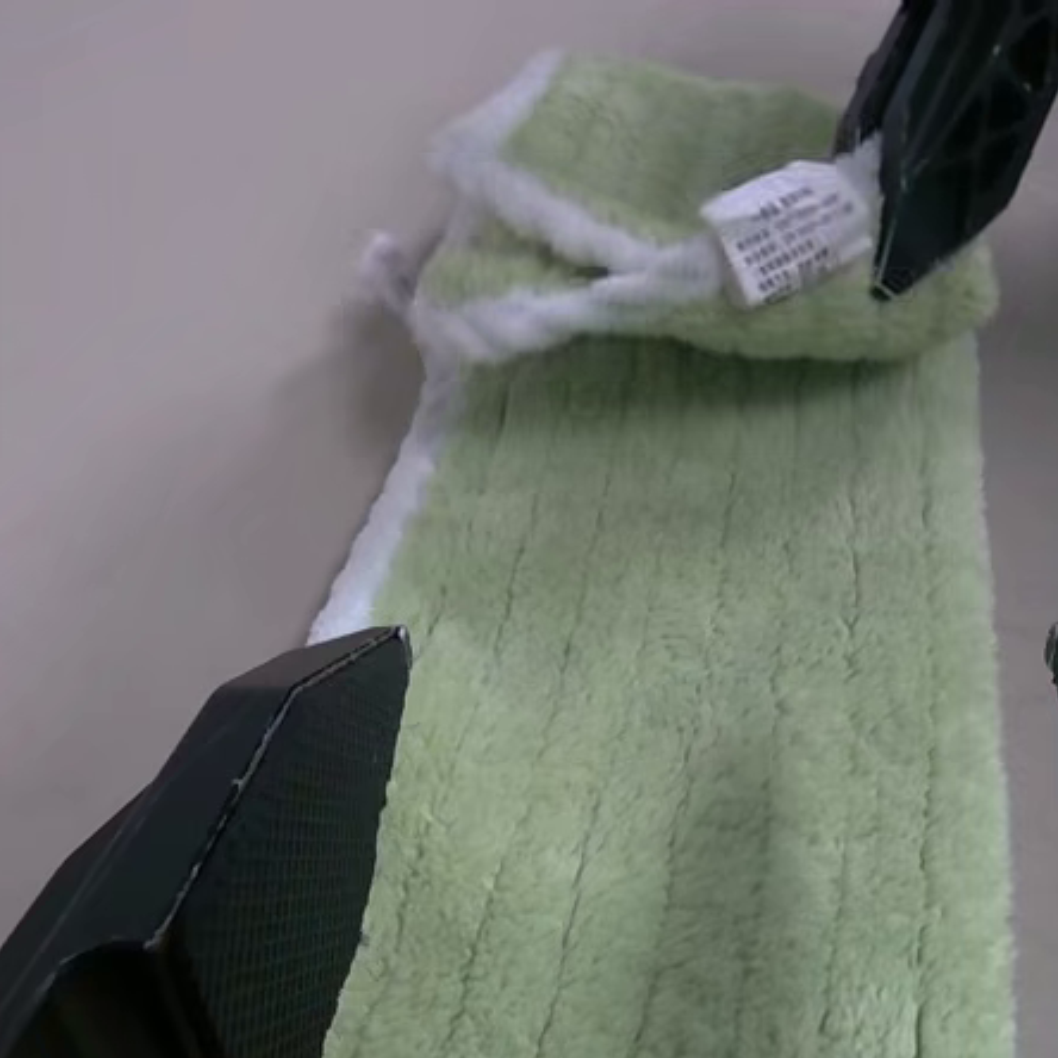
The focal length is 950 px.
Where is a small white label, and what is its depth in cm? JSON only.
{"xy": [789, 232], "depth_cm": 16.2}
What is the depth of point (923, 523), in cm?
17.1
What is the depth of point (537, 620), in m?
0.156
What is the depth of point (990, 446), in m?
0.185
